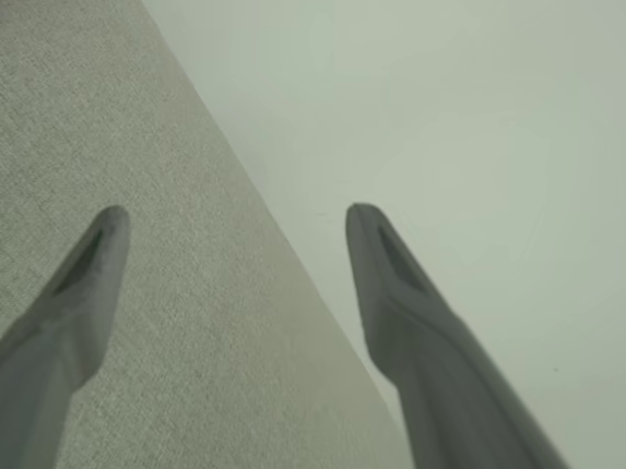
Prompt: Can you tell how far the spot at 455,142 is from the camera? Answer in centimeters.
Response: Depth: 65.2 centimeters.

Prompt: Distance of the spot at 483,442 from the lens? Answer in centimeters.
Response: I'd estimate 7.0 centimeters.

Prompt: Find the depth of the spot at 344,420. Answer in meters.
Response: Depth: 0.464 meters.

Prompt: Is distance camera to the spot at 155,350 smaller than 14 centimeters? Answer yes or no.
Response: no

